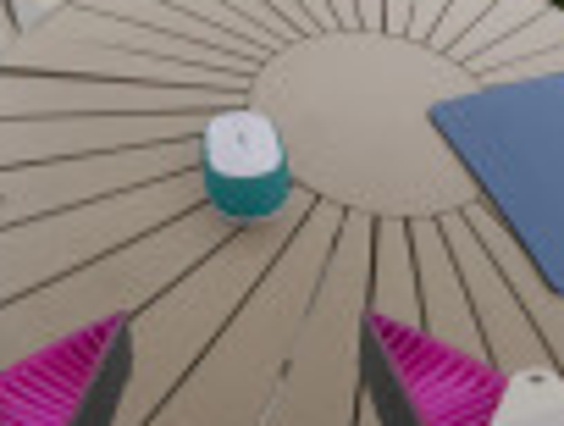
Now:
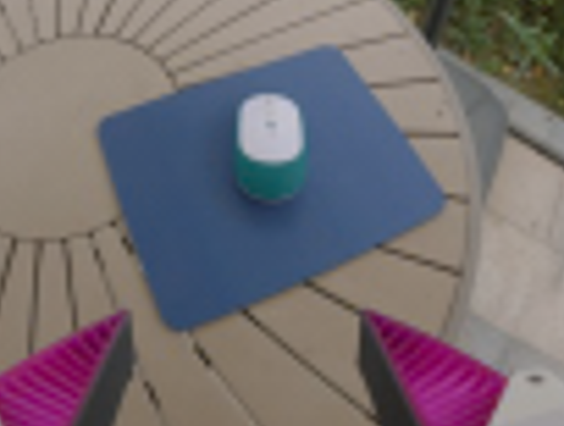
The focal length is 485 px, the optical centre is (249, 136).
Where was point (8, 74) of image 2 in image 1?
[297, 56]
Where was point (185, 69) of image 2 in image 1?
[482, 73]
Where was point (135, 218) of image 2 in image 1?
[499, 194]
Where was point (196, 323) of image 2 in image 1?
out of view
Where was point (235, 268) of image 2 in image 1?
out of view
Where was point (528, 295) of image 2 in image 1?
out of view
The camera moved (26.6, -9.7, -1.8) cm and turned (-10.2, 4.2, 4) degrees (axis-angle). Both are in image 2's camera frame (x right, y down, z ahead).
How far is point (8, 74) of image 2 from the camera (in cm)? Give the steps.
Same point in image 1: (297, 56)
Lens distortion: too large to triangulate
Depth ≈ 47.0 cm
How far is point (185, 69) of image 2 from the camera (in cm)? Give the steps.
Same point in image 1: (482, 73)
Lens distortion: too large to triangulate
Depth ≈ 48.0 cm
